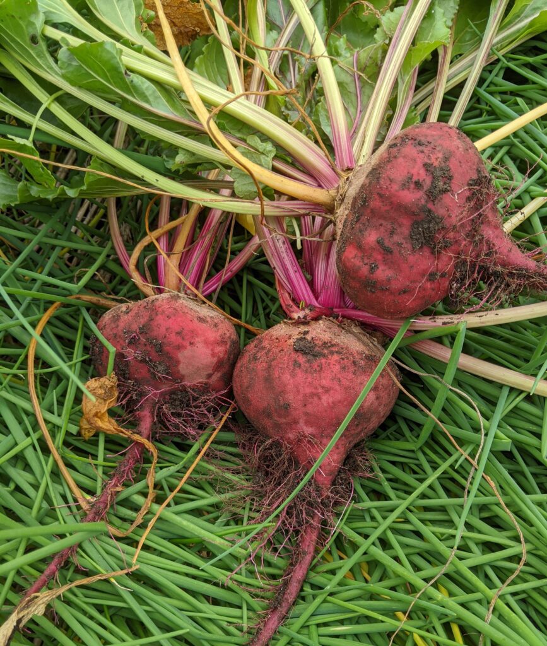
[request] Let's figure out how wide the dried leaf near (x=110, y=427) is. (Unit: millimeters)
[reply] It's about 24 mm across.
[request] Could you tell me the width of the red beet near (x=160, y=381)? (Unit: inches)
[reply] The red beet near (x=160, y=381): about 2.9 in.
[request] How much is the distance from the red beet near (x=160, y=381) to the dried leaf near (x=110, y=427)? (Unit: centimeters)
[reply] They're about 3.6 cm apart.
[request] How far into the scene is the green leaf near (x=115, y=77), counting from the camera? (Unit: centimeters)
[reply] Roughly 38.3 cm from the viewpoint.
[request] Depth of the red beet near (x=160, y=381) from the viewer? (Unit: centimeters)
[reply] Its depth is about 42.1 cm.
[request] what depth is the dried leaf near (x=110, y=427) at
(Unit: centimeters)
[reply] Roughly 40.4 cm from the viewpoint.
